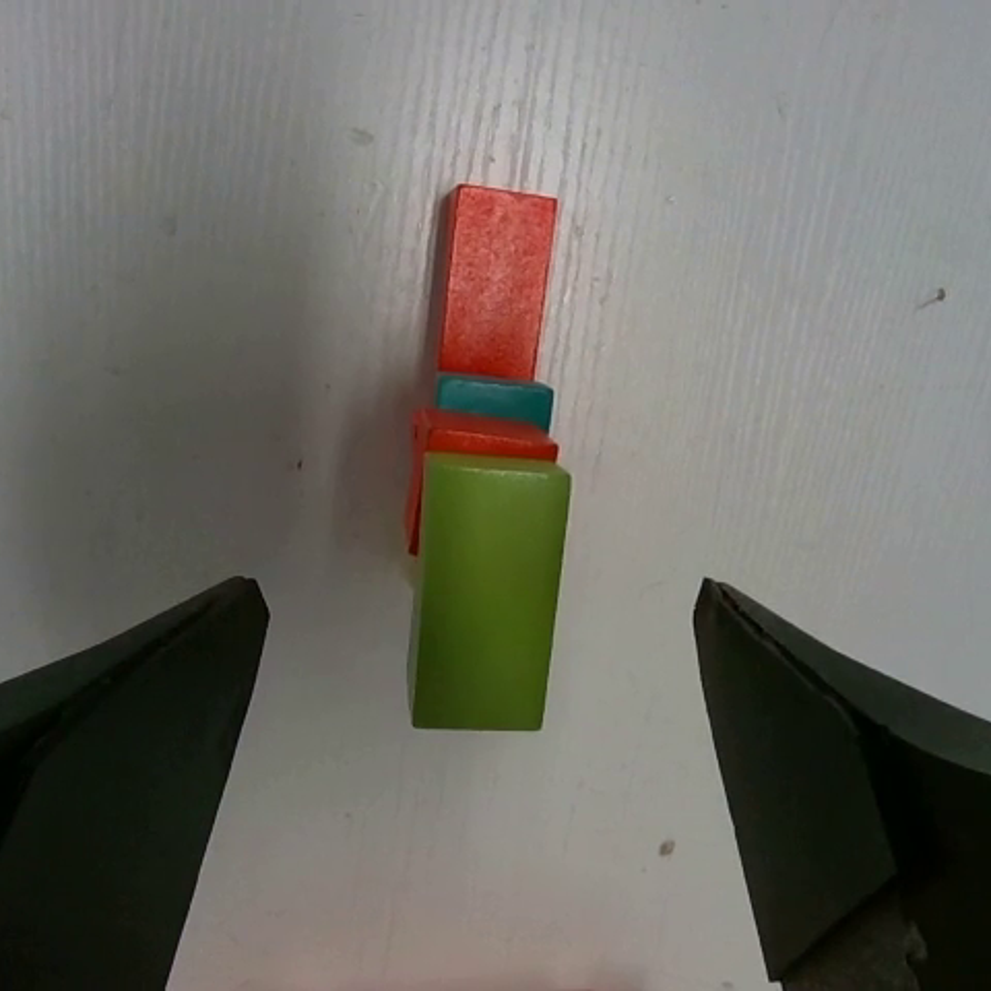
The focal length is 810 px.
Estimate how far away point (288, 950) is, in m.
0.276
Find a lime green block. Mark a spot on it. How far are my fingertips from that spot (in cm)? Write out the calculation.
Where the fingertips would meet: at (478, 597), depth ≈ 14.9 cm
Lime green block: at (492, 510), depth ≈ 14.0 cm
Forward = object depth - fingertip depth = 14.0 - 14.9 = -0.9 cm
Right of the fingertips ≈ 0.3 cm
Down from the fingertips ≈ -1.6 cm
Distance = √(forward² + right² + down²) = √((-0.9)² + 0.3² + (-1.6)²) = 1.9 cm
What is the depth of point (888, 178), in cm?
23.4
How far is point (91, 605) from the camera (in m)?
0.232
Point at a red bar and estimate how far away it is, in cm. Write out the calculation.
Location: (500, 232)
Edge pixels: (446, 277), (546, 289)
Apparent span = √((546 - 446)² + (289 - 277)²) = 101 px
True span ≈ 2.5 cm
Depth = focal length × true span / apparent span = 810 × 2.5 / 101 = 20.0 cm
